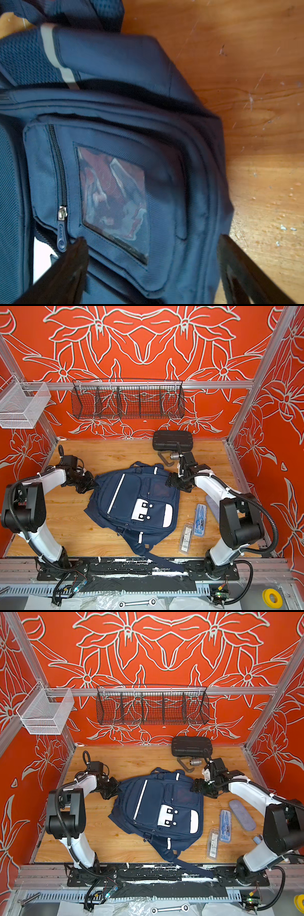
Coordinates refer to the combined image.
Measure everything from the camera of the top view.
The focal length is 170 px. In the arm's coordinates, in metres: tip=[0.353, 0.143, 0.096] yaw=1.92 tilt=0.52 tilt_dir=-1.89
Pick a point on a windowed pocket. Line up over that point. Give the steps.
Windowed pocket: pixel (114, 197)
Where the gripper would land: (170, 214)
Offset right in the picture ≈ -0.052 m
Offset up in the picture ≈ 0.002 m
Picture right, in the arm's axes = (cos(yaw), sin(yaw)) = (cos(1.92), sin(1.92)) = (-0.342, 0.940)
Picture up, in the arm's axes = (-sin(yaw), cos(yaw)) = (-0.940, -0.342)
Move = offset right * picture right + offset up * picture up = -0.052 * (-0.342, 0.940) + 0.002 * (-0.940, -0.342) = (0.016, -0.050) m
Goal = tip + move = (0.353, 0.143) + (0.016, -0.050) = (0.369, 0.093) m
Length of the move = sqrt(0.016^2 + (-0.050)^2) = 0.052 m
Lined up before moving (within 0.02 m)? 0.052 >= 0.02, so no
